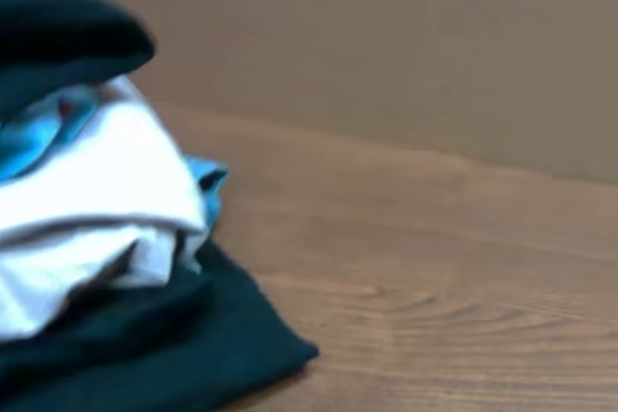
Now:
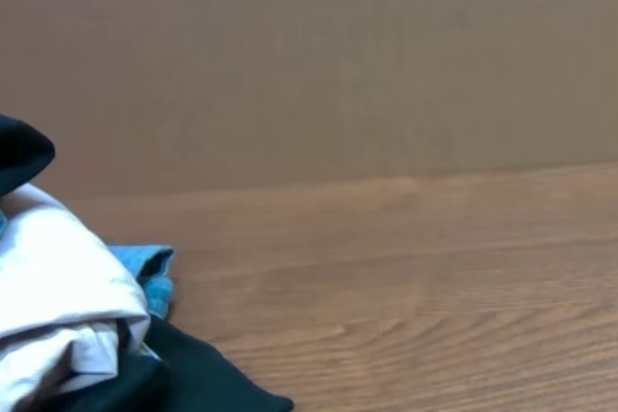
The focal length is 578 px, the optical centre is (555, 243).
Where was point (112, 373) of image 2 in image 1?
[163, 280]
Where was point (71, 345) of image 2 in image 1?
[135, 243]
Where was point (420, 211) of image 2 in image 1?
[467, 194]
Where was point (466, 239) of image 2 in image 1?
[507, 233]
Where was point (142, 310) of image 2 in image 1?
[201, 225]
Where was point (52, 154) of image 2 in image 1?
[152, 52]
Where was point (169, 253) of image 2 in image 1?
[223, 174]
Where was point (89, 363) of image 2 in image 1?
[146, 264]
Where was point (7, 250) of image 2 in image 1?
[92, 134]
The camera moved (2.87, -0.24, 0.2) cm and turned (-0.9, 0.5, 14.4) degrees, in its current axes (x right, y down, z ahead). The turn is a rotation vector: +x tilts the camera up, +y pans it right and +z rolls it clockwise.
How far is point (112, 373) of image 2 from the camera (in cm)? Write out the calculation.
Same point in image 1: (163, 280)
Lens distortion: too large to triangulate
Depth by eye ≈ 25.8 cm
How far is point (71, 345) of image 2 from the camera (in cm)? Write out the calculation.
Same point in image 1: (135, 243)
Lens distortion: too large to triangulate
Depth by eye ≈ 24.6 cm
